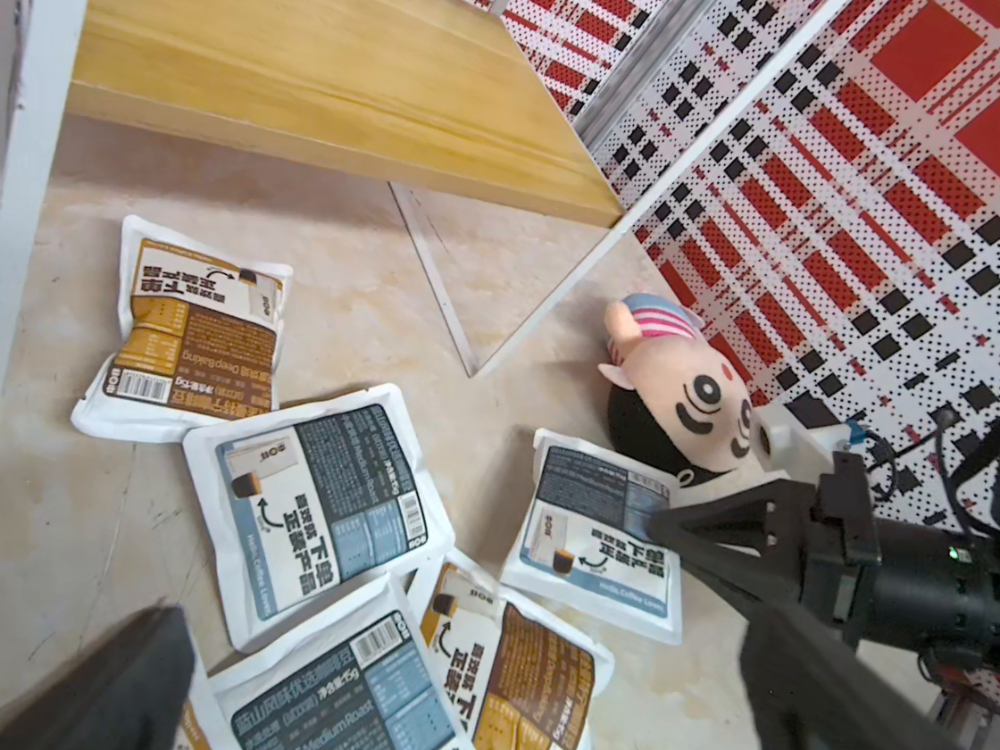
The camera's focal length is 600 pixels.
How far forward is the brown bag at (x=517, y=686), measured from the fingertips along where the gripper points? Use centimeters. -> 12.1
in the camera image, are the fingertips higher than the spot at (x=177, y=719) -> yes
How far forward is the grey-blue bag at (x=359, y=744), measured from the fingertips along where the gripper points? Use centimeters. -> 8.5
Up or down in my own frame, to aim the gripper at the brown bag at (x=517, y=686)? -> down
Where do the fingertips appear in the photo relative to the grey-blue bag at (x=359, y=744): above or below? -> above
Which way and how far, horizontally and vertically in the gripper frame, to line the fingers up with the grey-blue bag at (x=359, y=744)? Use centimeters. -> 4.5 left, then 18.4 down
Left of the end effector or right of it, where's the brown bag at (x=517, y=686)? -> right
